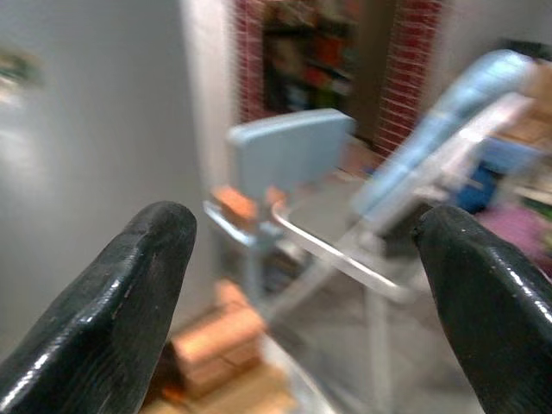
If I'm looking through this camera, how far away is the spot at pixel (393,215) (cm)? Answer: 62.2 centimeters
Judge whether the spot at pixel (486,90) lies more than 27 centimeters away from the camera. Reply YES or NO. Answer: YES
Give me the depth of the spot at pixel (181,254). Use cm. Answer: 9.2 centimeters
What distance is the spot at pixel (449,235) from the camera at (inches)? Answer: 3.3 inches
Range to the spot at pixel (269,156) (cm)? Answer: 85.2 centimeters
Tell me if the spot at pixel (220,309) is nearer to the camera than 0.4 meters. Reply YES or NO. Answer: NO
